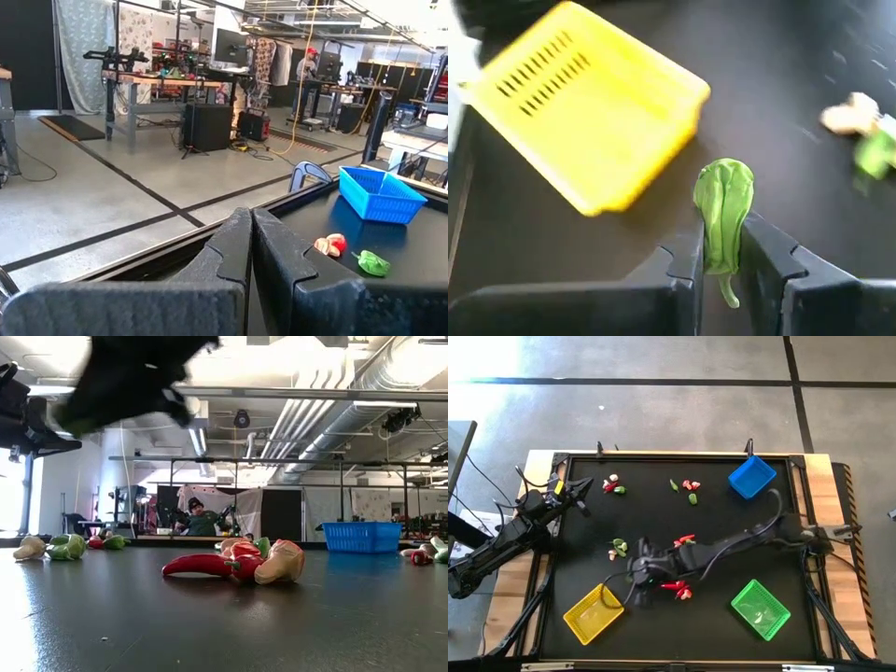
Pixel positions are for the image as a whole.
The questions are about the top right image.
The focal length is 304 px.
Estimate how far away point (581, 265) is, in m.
0.219
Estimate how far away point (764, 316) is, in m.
0.074
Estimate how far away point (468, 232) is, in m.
0.242
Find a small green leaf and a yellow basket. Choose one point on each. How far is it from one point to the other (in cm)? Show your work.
Small green leaf: at (722, 216), depth ≈ 9.7 cm
Yellow basket: at (582, 118), depth ≈ 26.3 cm
Gap in the image plane ≈ 12.3 cm
Depth gap = 26.3 − 9.7 = 16.6 cm
Total distance = √(gap in the image plane² + depth gap²) = √(12.3² + 16.6²) = 20.7 cm
